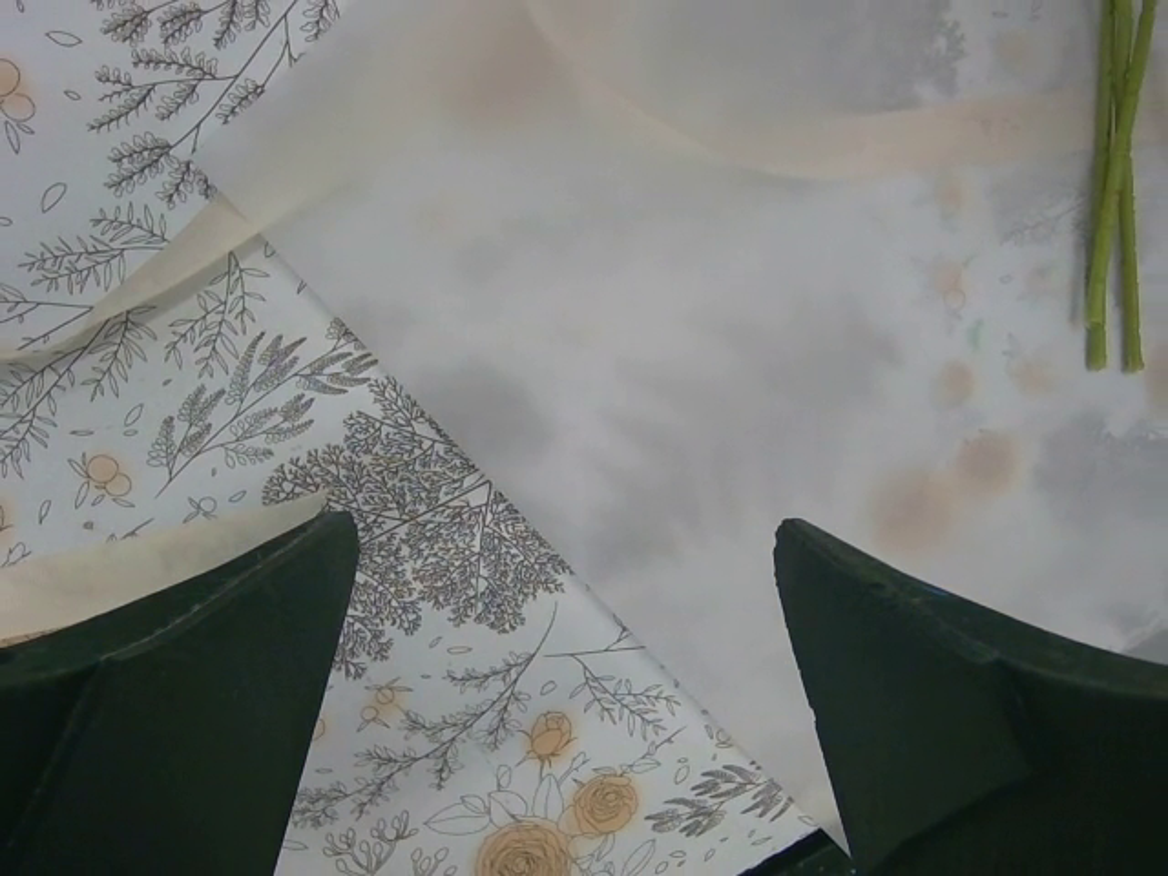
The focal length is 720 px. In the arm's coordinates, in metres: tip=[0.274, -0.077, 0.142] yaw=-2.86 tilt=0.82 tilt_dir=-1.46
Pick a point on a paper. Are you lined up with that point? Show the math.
Paper: pixel (687, 351)
Going straight down, the gripper lands at: (507, 467)
Offset right in the picture: about 0.069 m
Offset up in the picture: about 0.046 m
Picture right, in the arm's axes = (cos(yaw), sin(yaw)) = (cos(-2.86), sin(-2.86)) = (-0.961, -0.278)
Picture up, in the arm's axes = (-sin(yaw), cos(yaw)) = (0.278, -0.961)
Move = offset right * picture right + offset up * picture up = 0.069 * (-0.961, -0.278) + 0.046 * (0.278, -0.961) = (-0.054, -0.063) m
Target = tip + move = (0.274, -0.077) + (-0.054, -0.063) = (0.220, -0.140) m
Length of the move = sqrt((-0.054)^2 + (-0.063)^2) = 0.083 m
Lined up (within 0.02 m)? 0.083 >= 0.02, so no
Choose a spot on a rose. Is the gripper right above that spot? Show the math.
Rose: pixel (524, 847)
Going straight down, the gripper lands at: (507, 467)
Offset right in the picture: about 0.008 m
Offset up in the picture: about -0.156 m
Picture right, in the arm's axes = (cos(yaw), sin(yaw)) = (cos(-2.86), sin(-2.86)) = (-0.961, -0.278)
Picture up, in the arm's axes = (-sin(yaw), cos(yaw)) = (0.278, -0.961)
Move = offset right * picture right + offset up * picture up = 0.008 * (-0.961, -0.278) + (-0.156) * (0.278, -0.961) = (-0.051, 0.148) m
Target = tip + move = (0.274, -0.077) + (-0.051, 0.148) = (0.223, 0.071) m
Length of the move = sqrt((-0.051)^2 + 0.148^2) = 0.157 m
Lined up (within 0.02 m)? 0.157 >= 0.02, so no
